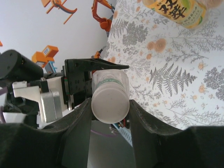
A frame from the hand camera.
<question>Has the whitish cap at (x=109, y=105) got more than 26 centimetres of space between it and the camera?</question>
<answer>no</answer>
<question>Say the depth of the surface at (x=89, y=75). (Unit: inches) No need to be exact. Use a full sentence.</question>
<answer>From the viewpoint of this photo, the surface at (x=89, y=75) is 11 inches away.</answer>
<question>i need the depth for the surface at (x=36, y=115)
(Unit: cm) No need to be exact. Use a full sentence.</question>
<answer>Measured from the camera, the surface at (x=36, y=115) is 49 centimetres away.</answer>
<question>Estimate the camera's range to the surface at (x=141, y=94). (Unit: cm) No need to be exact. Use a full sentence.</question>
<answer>The z-distance from the camera to the surface at (x=141, y=94) is 51 centimetres.</answer>
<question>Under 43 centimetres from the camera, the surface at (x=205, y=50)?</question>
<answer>yes</answer>
